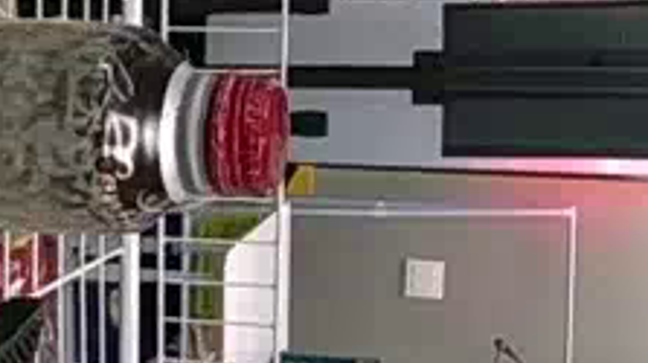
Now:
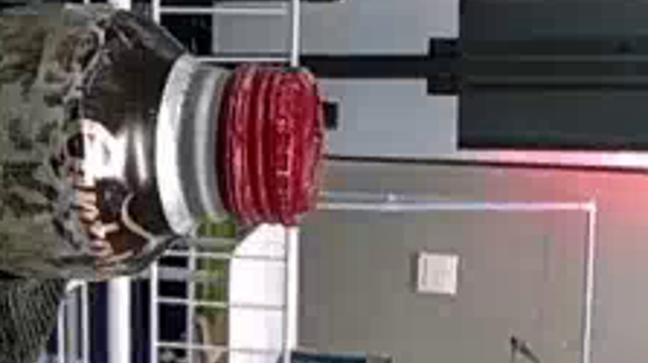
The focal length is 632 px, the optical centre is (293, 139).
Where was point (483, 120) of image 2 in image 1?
[466, 129]
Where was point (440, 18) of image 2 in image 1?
[424, 32]
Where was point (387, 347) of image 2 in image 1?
[378, 351]
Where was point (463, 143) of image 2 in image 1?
[446, 152]
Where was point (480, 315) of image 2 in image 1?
[467, 319]
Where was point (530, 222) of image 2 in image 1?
[514, 228]
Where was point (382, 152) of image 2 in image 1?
[370, 160]
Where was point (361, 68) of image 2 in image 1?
[349, 79]
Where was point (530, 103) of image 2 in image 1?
[510, 112]
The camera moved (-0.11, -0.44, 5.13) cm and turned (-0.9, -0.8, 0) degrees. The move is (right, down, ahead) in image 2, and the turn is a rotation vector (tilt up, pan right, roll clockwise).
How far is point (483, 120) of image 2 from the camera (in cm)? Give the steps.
Same point in image 1: (466, 129)
Lens distortion: small
Without the rotation = (466, 129) rotated by (0.9, 0.8, 0) degrees = (476, 119)
Parallax in x = 476 - 483 = -7 px, too small to triangulate
Depth ≈ 129.6 cm
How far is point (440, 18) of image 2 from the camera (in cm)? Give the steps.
Same point in image 1: (424, 32)
Lens distortion: small
Without the rotation = (424, 32) rotated by (0.9, 0.8, 0) degrees = (434, 21)
Parallax in x = 434 - 440 = -6 px, too small to triangulate
Depth ≈ 196.5 cm
